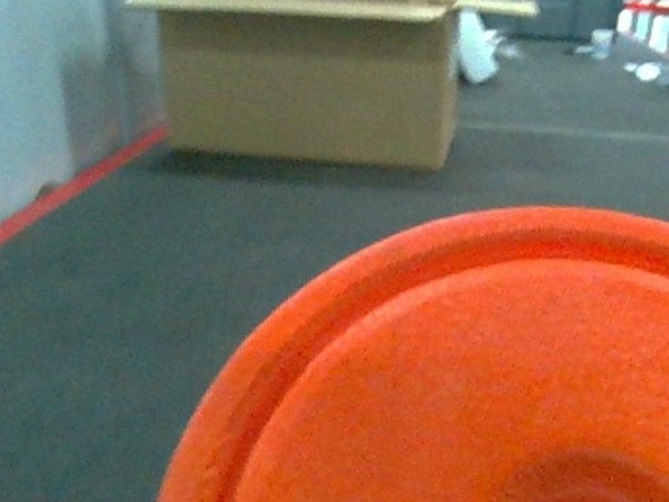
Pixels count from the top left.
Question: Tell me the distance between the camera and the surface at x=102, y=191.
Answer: The surface at x=102, y=191 sits about 1.182 m away.

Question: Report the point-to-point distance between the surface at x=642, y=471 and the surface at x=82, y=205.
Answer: About 1.107 m apart.

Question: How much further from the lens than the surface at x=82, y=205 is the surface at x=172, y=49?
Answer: 0.200 m more distance.

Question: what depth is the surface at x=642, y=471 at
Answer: It's about 0.081 m away.

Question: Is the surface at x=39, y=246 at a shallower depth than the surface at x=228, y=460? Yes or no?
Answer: No

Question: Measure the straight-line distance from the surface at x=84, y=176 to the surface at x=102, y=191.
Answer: Straight line: 0.096 m.

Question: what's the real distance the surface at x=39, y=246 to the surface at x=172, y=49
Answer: About 0.477 m apart.

